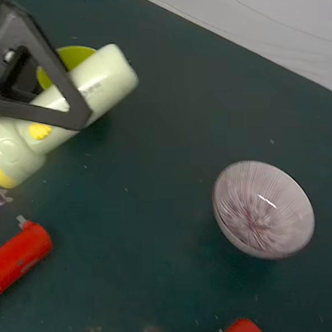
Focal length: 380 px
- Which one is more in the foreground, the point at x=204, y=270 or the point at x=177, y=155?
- The point at x=204, y=270
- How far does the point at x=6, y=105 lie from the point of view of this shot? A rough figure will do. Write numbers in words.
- Twenty-three centimetres
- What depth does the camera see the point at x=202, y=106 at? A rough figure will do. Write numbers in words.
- Sixty-two centimetres
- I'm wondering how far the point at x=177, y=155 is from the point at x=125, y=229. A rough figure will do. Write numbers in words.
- Thirteen centimetres
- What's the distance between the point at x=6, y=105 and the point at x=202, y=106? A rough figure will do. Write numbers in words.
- Forty-two centimetres
